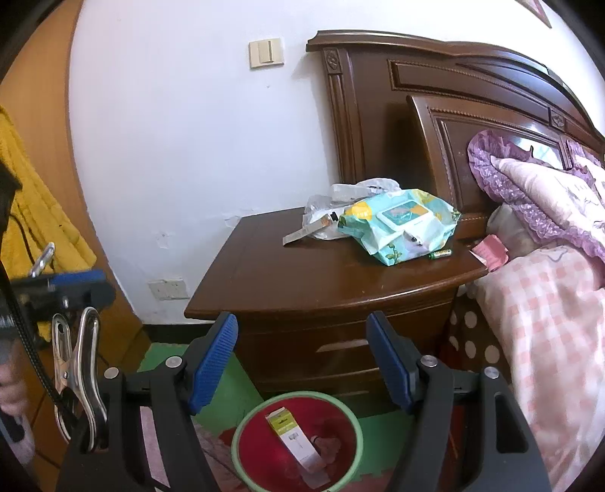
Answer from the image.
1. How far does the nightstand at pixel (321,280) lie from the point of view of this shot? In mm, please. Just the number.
320
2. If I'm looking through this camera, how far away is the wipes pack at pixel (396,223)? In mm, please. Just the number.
347
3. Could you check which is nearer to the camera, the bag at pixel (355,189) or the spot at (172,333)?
bag at pixel (355,189)
